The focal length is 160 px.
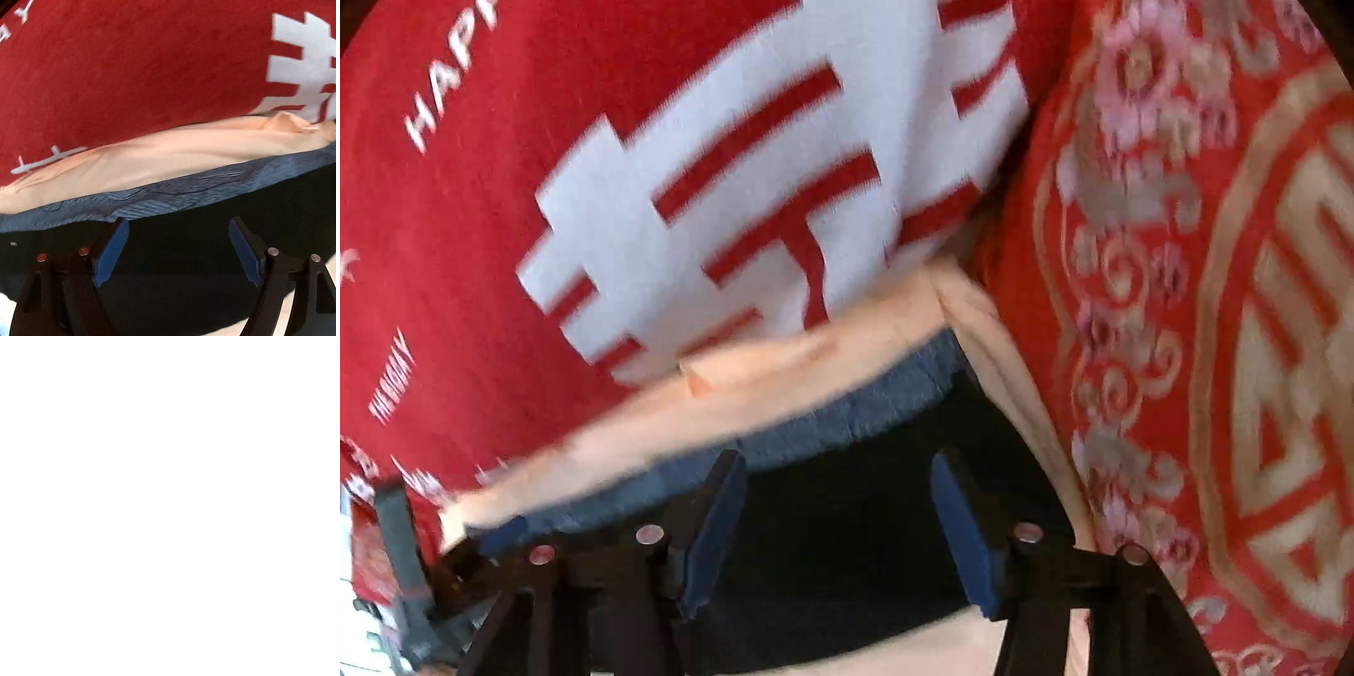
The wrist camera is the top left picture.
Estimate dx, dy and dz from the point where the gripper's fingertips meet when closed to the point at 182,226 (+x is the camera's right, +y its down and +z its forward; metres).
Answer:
(0.007, 0.021, 0.030)

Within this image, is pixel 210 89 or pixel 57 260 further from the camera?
pixel 210 89

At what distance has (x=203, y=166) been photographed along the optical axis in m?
0.181

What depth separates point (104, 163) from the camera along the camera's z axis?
8.14 inches

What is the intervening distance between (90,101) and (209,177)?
0.150 m

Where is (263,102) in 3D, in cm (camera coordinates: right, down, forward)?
(11.9, -8.4, 16.2)

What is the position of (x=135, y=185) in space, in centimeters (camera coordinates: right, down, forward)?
(-3.9, 2.1, 18.7)

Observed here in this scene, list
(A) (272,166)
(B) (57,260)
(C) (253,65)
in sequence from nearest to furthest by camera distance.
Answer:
(B) (57,260) → (C) (253,65) → (A) (272,166)

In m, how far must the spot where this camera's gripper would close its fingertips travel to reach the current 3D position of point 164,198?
0.047

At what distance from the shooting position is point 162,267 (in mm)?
134

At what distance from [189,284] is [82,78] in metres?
0.212

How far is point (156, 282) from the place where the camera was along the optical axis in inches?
4.92

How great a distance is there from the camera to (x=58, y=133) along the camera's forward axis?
0.145 metres

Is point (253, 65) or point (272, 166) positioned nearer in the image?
point (253, 65)

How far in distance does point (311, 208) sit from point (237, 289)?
0.142m

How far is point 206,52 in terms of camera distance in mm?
110

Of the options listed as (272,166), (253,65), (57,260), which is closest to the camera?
(57,260)

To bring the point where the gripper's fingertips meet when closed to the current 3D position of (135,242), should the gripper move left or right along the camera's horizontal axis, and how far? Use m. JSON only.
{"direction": "left", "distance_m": 0.043}

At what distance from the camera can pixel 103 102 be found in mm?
134

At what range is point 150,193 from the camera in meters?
0.179

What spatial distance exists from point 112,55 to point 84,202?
17.5cm

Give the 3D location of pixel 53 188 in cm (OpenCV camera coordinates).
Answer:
(-18.8, 3.1, 21.1)

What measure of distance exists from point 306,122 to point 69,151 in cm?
35.4

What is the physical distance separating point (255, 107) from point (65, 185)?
0.953 ft

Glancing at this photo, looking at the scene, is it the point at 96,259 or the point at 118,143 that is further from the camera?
the point at 118,143

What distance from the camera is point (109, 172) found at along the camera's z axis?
0.656 ft

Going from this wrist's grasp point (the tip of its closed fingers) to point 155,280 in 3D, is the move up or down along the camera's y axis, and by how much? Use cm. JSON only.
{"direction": "down", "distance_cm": 6.8}
